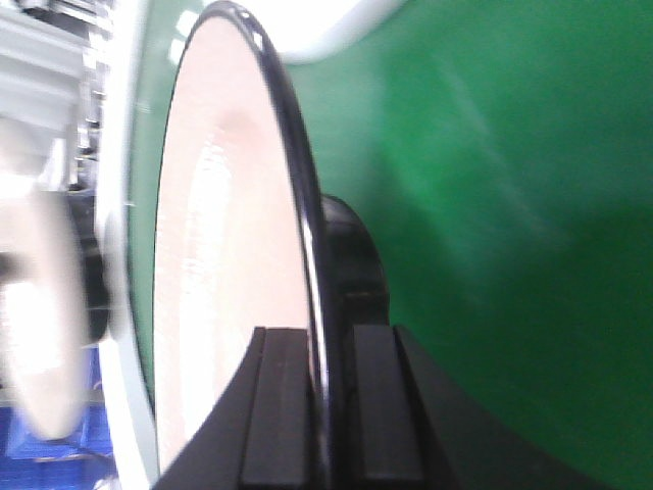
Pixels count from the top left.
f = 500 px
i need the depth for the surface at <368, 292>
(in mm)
273 millimeters

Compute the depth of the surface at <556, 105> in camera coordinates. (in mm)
272 millimeters

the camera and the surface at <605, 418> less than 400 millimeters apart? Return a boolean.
true

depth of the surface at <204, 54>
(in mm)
204 millimeters

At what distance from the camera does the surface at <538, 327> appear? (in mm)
253 millimeters

